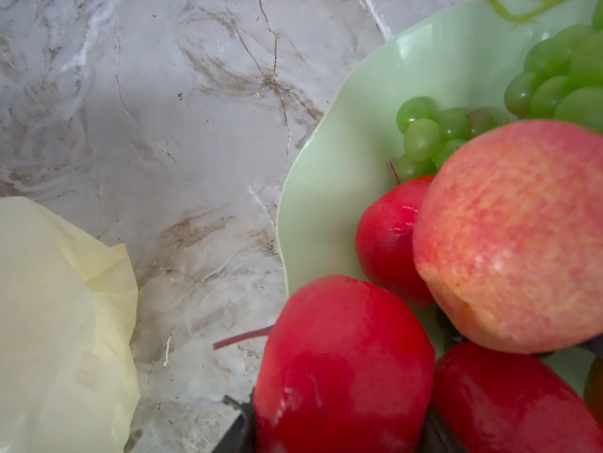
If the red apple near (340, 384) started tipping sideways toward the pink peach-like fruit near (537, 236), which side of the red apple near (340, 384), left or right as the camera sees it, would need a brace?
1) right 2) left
1
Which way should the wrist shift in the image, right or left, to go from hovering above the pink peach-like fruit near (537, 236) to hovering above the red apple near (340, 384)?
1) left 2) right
1
